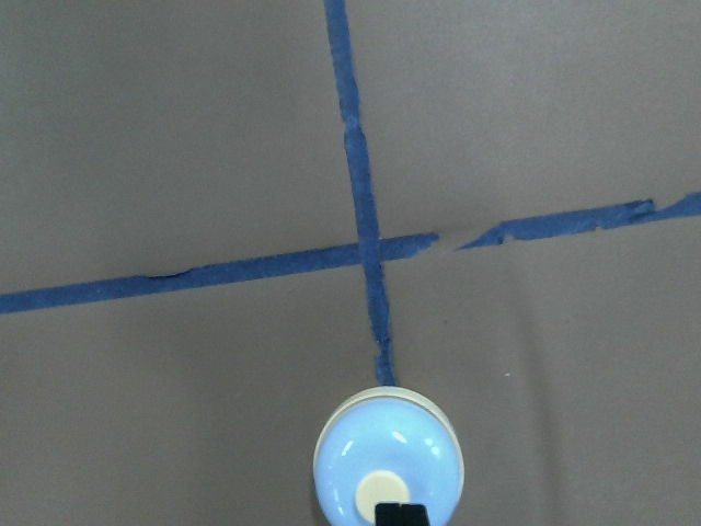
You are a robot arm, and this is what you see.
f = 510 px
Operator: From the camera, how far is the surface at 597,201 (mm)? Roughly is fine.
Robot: 223
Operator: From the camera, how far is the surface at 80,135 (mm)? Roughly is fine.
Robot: 253
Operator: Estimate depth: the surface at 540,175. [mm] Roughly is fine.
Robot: 227
